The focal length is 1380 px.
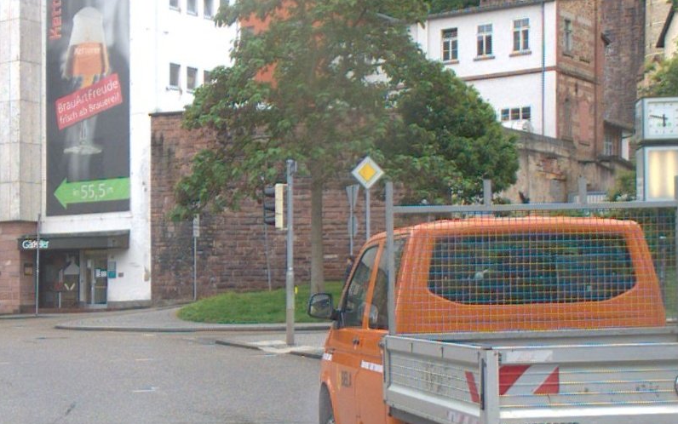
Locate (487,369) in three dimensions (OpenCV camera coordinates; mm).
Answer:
(709, 724, 6676)

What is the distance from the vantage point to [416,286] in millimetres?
8273

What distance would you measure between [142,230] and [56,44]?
30.0ft

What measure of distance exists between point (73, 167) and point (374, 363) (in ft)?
162

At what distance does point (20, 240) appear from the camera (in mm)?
57036

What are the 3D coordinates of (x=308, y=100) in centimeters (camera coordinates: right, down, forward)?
(-92, -319, 4139)

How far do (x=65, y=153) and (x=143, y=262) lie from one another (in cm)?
617

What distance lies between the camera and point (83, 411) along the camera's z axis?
16080 mm

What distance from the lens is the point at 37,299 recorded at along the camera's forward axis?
5216 centimetres

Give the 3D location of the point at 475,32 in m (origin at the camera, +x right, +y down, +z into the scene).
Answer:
(6.99, -8.80, 72.73)

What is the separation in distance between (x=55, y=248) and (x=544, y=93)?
87.1ft

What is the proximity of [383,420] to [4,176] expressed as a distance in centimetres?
5094

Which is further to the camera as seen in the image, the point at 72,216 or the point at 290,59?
the point at 72,216

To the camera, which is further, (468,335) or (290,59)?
(290,59)

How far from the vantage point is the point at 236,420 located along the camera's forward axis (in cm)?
1513

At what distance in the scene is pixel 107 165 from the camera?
56.5 metres

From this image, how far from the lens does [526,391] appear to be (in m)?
6.06

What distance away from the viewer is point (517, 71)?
233 ft

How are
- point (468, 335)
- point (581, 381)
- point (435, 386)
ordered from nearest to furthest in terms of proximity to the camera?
point (581, 381), point (435, 386), point (468, 335)

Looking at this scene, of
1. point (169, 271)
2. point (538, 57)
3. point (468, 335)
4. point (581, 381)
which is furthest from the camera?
point (538, 57)

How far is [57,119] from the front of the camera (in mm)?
57999

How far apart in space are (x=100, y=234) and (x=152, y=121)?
4815 millimetres

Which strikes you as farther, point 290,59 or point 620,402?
point 290,59
